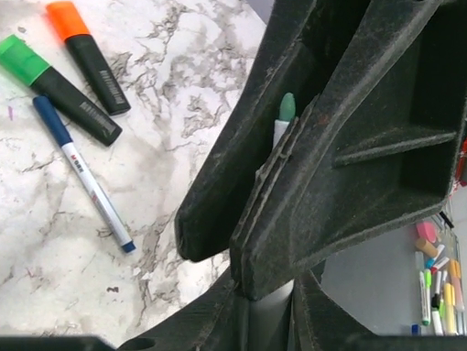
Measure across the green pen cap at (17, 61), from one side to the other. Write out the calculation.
Real size ≈ 2.4 cm
Opposite edges: (9, 72), (29, 48)
Size in pixels = √((29 − 9)² + (72 − 48)²) = 31 px
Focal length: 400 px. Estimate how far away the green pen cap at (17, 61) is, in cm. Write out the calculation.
Distance = focal length × real size / size in pixels = 400 × 2.4 / 31 = 31.0 cm
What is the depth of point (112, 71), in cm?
37.0
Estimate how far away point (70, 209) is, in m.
0.310
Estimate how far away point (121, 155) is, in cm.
36.1
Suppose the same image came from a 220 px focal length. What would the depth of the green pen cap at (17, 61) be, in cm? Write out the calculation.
Distance = focal length × real size / size in pixels = 220 × 2.4 / 31 = 17.0 cm
